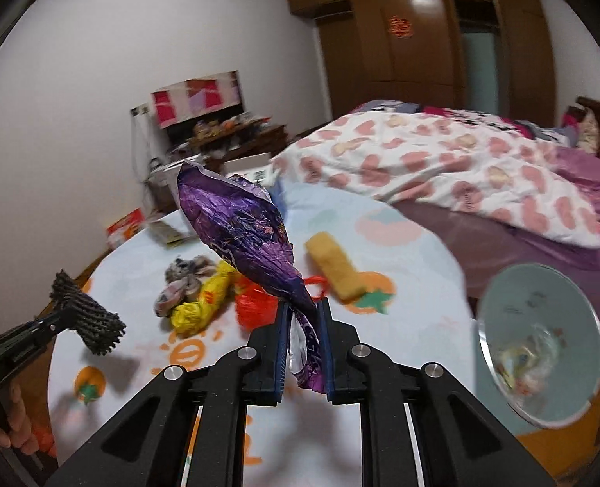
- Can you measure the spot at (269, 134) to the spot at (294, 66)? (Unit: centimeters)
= 158.0
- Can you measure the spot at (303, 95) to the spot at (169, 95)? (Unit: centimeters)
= 225.4
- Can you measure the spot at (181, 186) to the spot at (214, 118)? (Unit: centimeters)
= 229.8
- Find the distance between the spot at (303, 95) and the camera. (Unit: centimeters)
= 317.6
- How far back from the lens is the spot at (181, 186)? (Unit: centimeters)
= 12.8
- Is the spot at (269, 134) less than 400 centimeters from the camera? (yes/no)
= Yes
